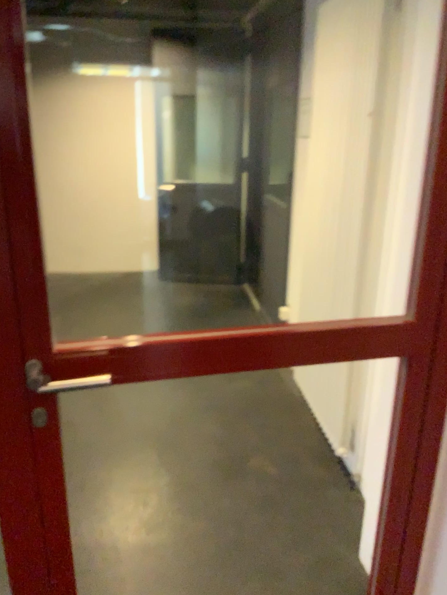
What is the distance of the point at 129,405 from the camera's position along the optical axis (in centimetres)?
300

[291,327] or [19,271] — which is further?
[291,327]

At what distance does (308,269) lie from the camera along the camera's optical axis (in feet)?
8.02

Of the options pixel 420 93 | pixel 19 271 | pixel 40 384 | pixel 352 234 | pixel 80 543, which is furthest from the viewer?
pixel 352 234

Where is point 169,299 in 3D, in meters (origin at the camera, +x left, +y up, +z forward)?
(0.52, -0.02, 4.87)

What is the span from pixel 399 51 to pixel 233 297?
3278 millimetres

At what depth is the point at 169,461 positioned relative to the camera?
97.6 inches

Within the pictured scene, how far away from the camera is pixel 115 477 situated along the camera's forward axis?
2.35 m

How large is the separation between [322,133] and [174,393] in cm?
177

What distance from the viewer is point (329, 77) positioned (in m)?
2.15

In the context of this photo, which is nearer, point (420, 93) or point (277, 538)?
point (420, 93)

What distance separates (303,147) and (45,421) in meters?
1.79

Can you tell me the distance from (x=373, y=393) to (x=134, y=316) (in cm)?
271

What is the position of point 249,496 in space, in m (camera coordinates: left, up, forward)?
(-0.12, -0.88, 2.26)

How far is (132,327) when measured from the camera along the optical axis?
4033 mm

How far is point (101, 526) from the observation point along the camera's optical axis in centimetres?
206

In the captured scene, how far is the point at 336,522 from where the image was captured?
83.5 inches

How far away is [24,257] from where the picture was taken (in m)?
1.00

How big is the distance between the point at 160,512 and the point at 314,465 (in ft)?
2.58

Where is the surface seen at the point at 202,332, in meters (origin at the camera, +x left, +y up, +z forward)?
(0.05, -0.08, 1.13)

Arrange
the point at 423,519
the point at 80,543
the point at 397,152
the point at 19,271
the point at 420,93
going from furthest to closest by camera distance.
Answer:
the point at 80,543
the point at 397,152
the point at 420,93
the point at 423,519
the point at 19,271

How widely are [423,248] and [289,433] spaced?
1.75 meters

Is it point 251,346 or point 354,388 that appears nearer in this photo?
point 251,346
